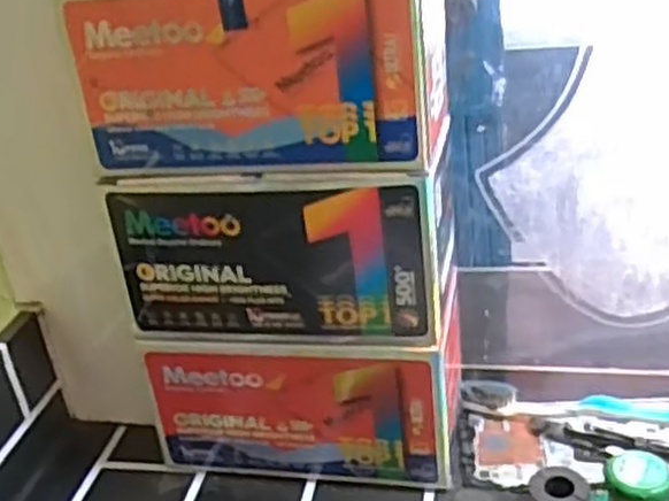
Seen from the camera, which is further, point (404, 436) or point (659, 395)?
point (659, 395)

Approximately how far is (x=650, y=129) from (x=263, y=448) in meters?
0.290

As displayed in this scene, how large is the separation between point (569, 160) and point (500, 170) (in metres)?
0.040

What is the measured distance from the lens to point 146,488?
50.4 centimetres

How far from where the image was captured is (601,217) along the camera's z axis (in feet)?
1.592

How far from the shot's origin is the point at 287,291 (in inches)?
17.00

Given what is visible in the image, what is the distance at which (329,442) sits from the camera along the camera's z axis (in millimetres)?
475

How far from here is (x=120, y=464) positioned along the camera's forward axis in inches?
20.73

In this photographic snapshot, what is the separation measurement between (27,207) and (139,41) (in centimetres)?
15.6

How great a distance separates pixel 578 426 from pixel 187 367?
0.769ft

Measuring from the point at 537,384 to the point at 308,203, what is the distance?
0.241m

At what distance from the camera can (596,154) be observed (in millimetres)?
473

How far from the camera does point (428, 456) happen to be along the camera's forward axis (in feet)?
1.505

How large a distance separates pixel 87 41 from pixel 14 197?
0.135 meters

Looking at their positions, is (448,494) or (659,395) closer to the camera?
(448,494)

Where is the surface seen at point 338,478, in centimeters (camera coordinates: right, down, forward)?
(0.2, 13.7, 49.1)

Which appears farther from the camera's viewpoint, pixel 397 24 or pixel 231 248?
pixel 231 248

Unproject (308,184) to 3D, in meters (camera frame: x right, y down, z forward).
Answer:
(-0.013, -0.032, 0.403)

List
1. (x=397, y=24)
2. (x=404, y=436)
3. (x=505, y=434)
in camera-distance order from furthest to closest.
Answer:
(x=505, y=434) > (x=404, y=436) > (x=397, y=24)

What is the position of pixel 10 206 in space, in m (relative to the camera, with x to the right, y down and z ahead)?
(-0.193, -0.026, 0.491)

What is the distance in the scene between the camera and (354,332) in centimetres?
43.5

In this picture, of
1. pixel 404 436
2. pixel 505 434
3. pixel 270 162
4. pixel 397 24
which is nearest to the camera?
pixel 397 24

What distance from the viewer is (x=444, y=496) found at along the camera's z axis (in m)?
0.467
